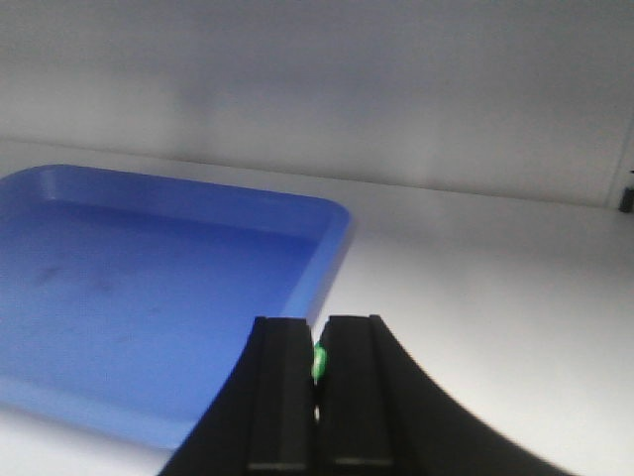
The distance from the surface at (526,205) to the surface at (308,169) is 0.24 m.
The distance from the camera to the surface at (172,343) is 0.30 m.
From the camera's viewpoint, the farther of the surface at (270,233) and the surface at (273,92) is the surface at (273,92).
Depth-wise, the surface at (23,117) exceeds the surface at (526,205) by 0.13 m.
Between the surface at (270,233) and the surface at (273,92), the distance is 0.20 m.
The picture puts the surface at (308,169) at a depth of 0.58 m.
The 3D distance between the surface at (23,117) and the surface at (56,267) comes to 0.37 m.
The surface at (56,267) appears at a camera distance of 0.37 m.
